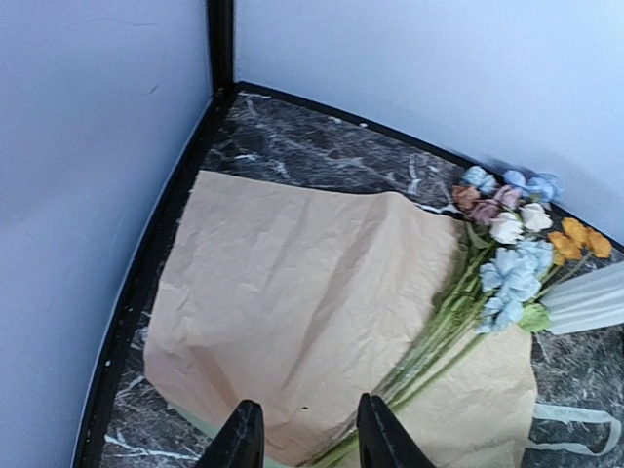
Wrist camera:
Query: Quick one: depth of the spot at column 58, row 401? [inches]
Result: 10.4in
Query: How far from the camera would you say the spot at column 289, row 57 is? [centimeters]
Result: 43.8cm
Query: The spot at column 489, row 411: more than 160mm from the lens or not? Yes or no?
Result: Yes
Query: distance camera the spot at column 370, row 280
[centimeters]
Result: 40.0cm
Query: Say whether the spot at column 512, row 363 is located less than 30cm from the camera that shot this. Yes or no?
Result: No
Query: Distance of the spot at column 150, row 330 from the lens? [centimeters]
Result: 33.7cm
